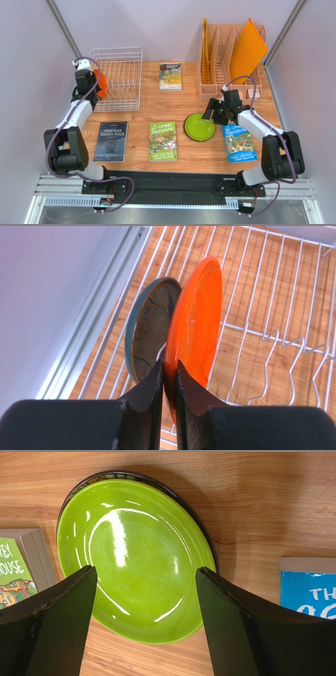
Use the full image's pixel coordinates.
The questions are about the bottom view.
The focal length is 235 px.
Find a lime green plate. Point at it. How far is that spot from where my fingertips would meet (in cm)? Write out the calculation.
Where the fingertips would meet: at (144, 571), depth ≈ 14.9 cm
Lime green plate: at (134, 555), depth ≈ 20.6 cm
Ahead = object depth - fingertip depth = 20.6 - 14.9 = 5.7 cm
Right of the fingertips ≈ -0.9 cm
Down from the fingertips ≈ -0.7 cm
Total distance = √(ahead² + right² + down²) = √(5.7² + (-0.9)² + (-0.7)²) = 5.8 cm
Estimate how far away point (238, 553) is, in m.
0.176
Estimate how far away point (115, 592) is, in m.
0.229
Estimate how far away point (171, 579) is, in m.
0.197
